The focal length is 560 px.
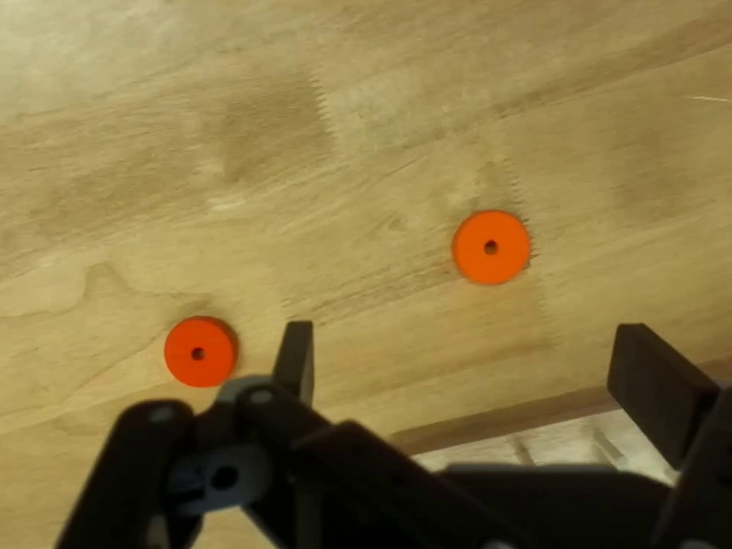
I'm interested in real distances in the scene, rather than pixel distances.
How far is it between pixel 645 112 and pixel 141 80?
0.826 feet

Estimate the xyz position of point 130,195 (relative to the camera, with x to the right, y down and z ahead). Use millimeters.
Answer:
(-120, -40, 284)

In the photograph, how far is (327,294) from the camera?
0.958 feet

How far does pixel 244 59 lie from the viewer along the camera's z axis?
10.86 inches

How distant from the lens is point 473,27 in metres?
0.276

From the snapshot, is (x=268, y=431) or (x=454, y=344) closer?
(x=268, y=431)

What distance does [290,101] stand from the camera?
0.279 meters

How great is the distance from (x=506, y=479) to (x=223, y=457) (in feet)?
0.180

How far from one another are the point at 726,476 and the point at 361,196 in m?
0.220

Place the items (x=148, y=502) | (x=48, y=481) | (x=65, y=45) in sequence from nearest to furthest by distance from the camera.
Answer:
(x=148, y=502), (x=65, y=45), (x=48, y=481)

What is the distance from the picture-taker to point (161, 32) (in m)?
0.274

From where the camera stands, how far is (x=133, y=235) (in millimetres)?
286

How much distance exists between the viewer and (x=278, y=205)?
28.6cm

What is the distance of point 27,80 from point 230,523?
254 millimetres

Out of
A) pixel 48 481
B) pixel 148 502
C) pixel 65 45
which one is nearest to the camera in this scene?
pixel 148 502

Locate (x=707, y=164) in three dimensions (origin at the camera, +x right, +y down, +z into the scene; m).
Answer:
(0.173, -0.056, 0.287)

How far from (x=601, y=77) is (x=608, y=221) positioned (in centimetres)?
7.2

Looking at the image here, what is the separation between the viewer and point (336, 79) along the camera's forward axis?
278 mm

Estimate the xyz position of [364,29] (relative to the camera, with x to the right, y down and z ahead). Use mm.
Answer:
(-1, -120, 275)

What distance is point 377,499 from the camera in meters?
0.081

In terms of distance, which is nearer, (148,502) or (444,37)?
(148,502)

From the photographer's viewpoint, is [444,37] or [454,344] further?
[454,344]

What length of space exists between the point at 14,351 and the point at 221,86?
17.7 centimetres
